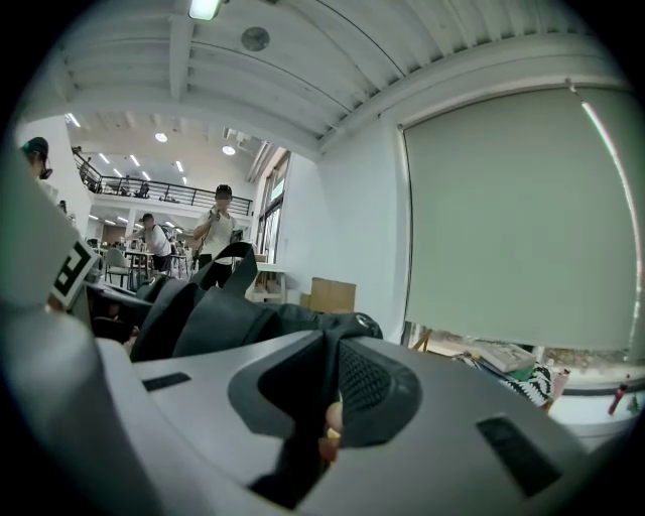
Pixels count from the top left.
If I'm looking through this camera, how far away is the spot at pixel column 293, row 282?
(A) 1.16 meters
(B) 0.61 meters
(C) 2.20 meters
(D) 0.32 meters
C
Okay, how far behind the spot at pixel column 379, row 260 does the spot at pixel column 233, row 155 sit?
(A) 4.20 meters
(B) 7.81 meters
A
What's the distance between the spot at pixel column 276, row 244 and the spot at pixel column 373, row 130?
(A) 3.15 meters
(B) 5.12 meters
A
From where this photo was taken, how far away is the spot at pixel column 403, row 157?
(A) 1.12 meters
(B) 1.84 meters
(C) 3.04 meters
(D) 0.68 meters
A
